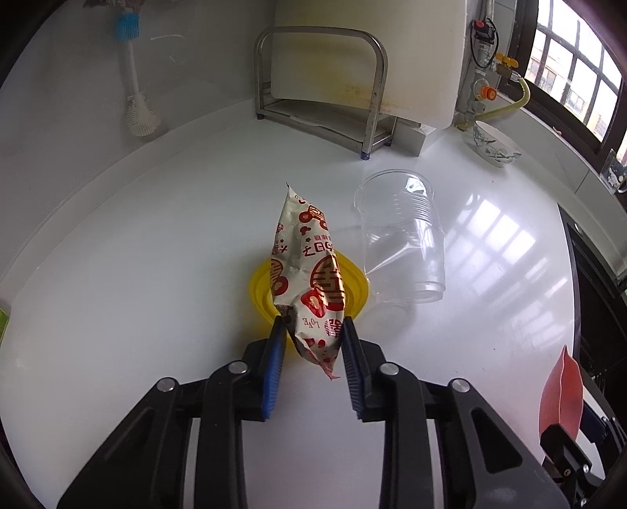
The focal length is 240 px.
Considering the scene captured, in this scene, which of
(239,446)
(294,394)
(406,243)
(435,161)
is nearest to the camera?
(239,446)

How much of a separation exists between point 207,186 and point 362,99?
209 mm

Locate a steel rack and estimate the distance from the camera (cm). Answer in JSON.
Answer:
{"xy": [377, 83], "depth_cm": 20.3}

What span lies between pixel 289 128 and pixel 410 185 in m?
0.249

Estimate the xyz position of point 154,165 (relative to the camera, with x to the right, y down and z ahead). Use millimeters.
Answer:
(-226, -139, 267)

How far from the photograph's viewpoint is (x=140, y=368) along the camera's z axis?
12.8 cm

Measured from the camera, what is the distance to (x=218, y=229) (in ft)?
0.676

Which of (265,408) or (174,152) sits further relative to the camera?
(174,152)

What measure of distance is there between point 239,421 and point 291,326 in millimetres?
56

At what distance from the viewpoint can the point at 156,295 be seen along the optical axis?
0.536ft

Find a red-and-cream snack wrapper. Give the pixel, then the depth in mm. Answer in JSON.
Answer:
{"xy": [308, 282], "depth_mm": 121}

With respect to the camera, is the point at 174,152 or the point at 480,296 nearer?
the point at 480,296

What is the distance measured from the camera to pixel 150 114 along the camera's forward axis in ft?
0.695

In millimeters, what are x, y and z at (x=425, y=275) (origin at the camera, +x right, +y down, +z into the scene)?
(75, 8, 148)

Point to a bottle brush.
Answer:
[135,98]

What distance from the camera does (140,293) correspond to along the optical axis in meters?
0.163

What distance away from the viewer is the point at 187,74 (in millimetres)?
218

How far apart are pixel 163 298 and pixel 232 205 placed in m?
0.113

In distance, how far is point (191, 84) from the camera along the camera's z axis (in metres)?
0.234

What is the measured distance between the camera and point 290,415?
0.412ft

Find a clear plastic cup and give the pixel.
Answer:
[403,234]

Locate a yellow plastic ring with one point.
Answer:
(356,292)
